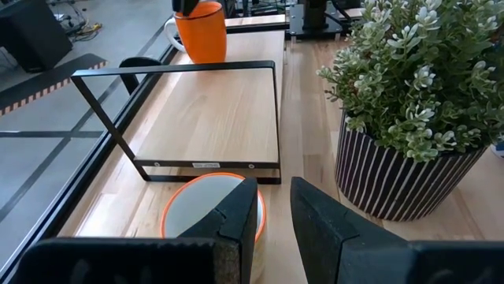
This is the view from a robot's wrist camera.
Which way would you flick the potted plant at (415, 82), left or right from the camera's view, to widen its gap to the orange mug at (200, 27)?
Answer:
right
Would nudging the potted plant at (415, 82) leftward in the camera's view give it more room from the orange mug at (200, 27)?
Answer:
no
Suppose a depth-based mist overlay is applied to the picture. Which of the potted plant at (415, 82) or the orange mug at (200, 27) would be hidden less by the mist?
Answer:
the potted plant
Rotating the picture 90 degrees counterclockwise, which would sit farther right, the orange mug at (200, 27) or the potted plant at (415, 82)?
Answer:
the potted plant
If you read the image row by row starting at the top edge, which of the potted plant at (415, 82) or the orange mug at (200, 27) comes up first?
Answer:
the orange mug
